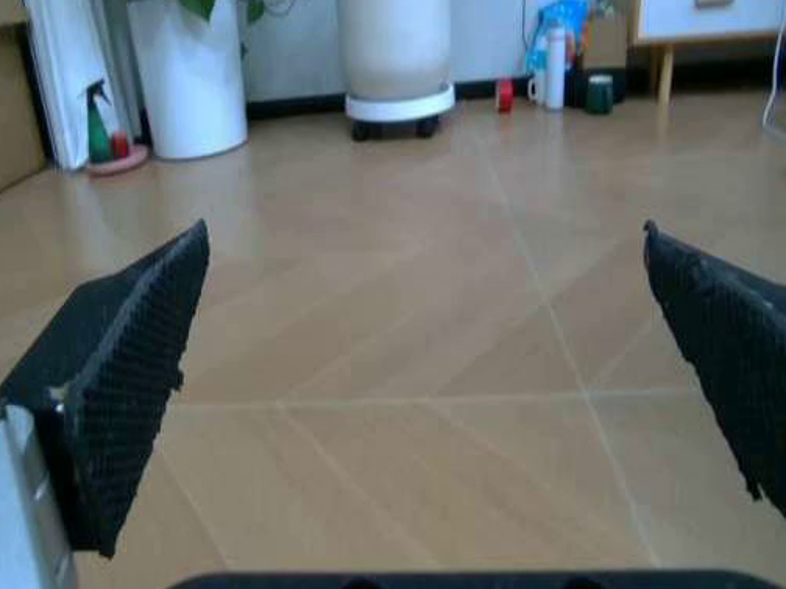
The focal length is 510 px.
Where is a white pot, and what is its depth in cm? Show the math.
Position in the image: (186, 55)
Edges: (140, 80), (241, 72)
Span in the image = sqrt((241 - 140)^2 + (80 - 72)^2) = 101 px
True span ≈ 34.5 cm
Distance = focal length * true span / span in the image = 510 * 34.5 / 101 = 174.2 cm
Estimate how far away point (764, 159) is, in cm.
126.9
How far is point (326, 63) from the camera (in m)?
2.184
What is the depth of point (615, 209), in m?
1.107
